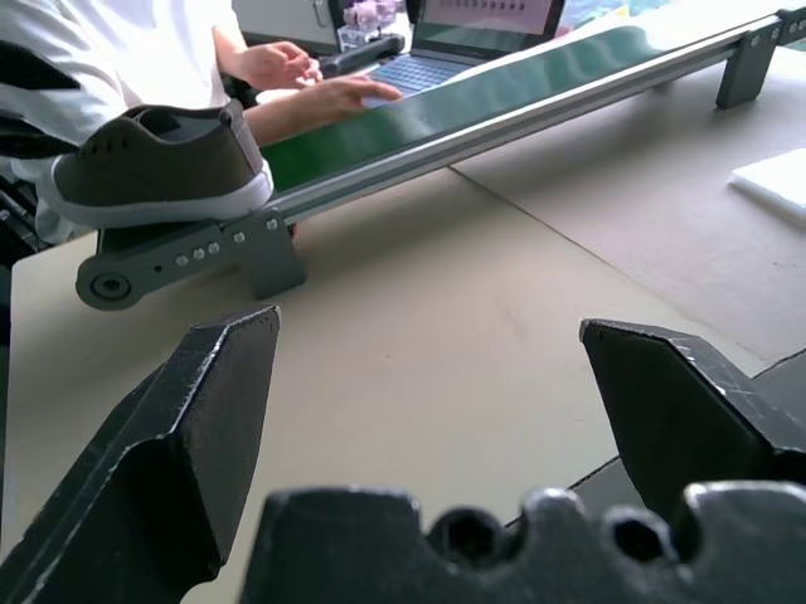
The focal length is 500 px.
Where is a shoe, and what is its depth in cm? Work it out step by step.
Pixel: (160, 164)
Endpoints: (51, 173), (261, 157)
Size in the image = sqrt((261 - 51)**2 + (173 - 157)**2) = 211 px
Real size ~ 12.6 cm
Depth = focal length * real size / size in the image = 500 * 12.6 / 211 = 29.9 cm
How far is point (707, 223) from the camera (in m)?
0.325
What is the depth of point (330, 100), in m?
0.495
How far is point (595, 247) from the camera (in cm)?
32.6
